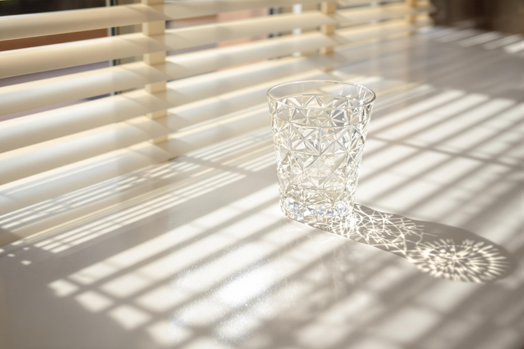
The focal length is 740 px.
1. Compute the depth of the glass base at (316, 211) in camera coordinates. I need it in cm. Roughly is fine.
Its depth is about 58 cm.
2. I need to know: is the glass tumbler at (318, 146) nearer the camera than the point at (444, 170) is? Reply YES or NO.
YES.
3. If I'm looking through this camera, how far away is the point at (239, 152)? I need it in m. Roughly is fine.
Its depth is about 0.74 m.
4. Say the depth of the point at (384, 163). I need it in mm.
Roughly 710 mm from the viewpoint.
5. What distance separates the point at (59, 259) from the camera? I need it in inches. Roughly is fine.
22 in, roughly.
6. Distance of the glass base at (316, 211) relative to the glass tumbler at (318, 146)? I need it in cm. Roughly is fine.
6 cm
